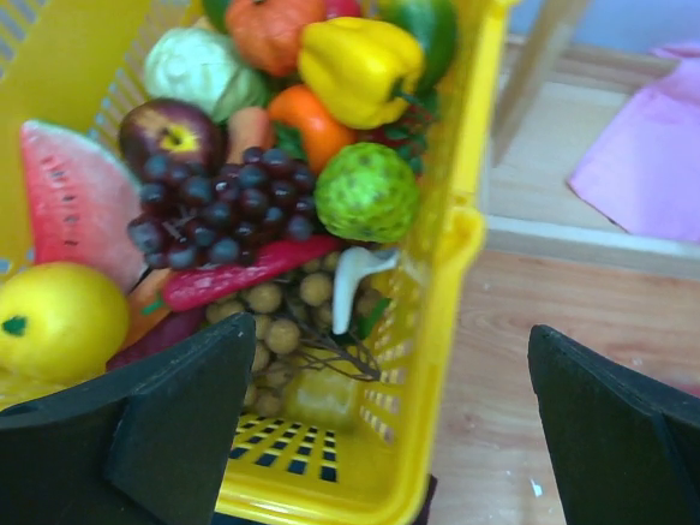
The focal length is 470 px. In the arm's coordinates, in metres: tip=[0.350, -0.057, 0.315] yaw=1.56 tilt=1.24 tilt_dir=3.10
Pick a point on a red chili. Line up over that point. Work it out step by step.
Red chili: at (196, 287)
Spot straight below the gripper: (369, 399)
Offset right in the picture ≈ -0.130 m
Offset up in the picture ≈ 0.073 m
Picture right, in the arm's axes = (cos(yaw), sin(yaw)) = (cos(1.56), sin(1.56)) = (0.011, 1.000)
Picture up, in the arm's axes = (-sin(yaw), cos(yaw)) = (-1.000, 0.011)
Move = offset right × picture right + offset up × picture up = -0.130 × (0.011, 1.000) + 0.073 × (-1.000, 0.011) = (-0.074, -0.129) m
Goal = tip + move = (0.350, -0.057) + (-0.074, -0.129) = (0.276, -0.186) m
Length of the move = √((-0.074)² + (-0.129)²) = 0.149 m
Lined up to begin with (within 0.02 m)? 0.149 ≥ 0.02, so no
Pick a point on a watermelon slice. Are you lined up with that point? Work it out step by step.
Watermelon slice: at (81, 188)
Spot straight below the gripper: (369, 399)
Offset right in the picture ≈ -0.215 m
Offset up in the picture ≈ 0.136 m
Picture right, in the arm's axes = (cos(yaw), sin(yaw)) = (cos(1.56), sin(1.56)) = (0.011, 1.000)
Picture up, in the arm's axes = (-sin(yaw), cos(yaw)) = (-1.000, 0.011)
Move = offset right × picture right + offset up × picture up = -0.215 × (0.011, 1.000) + 0.136 × (-1.000, 0.011) = (-0.138, -0.214) m
Goal = tip + move = (0.350, -0.057) + (-0.138, -0.214) = (0.212, -0.271) m
Length of the move = √((-0.138)² + (-0.214)²) = 0.255 m
Lined up (within 0.02 m)? 0.255 ≥ 0.02, so no
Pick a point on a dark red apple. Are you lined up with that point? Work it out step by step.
Dark red apple: at (172, 127)
Spot straight below the gripper: (369, 399)
Offset right in the picture ≈ -0.152 m
Offset up in the picture ≈ 0.179 m
Picture right, in the arm's axes = (cos(yaw), sin(yaw)) = (cos(1.56), sin(1.56)) = (0.011, 1.000)
Picture up, in the arm's axes = (-sin(yaw), cos(yaw)) = (-1.000, 0.011)
Move = offset right × picture right + offset up × picture up = -0.152 × (0.011, 1.000) + 0.179 × (-1.000, 0.011) = (-0.181, -0.150) m
Goal = tip + move = (0.350, -0.057) + (-0.181, -0.150) = (0.169, -0.207) m
Length of the move = √((-0.181)² + (-0.150)²) = 0.235 m
Lined up (within 0.02 m)? 0.235 ≥ 0.02, so no
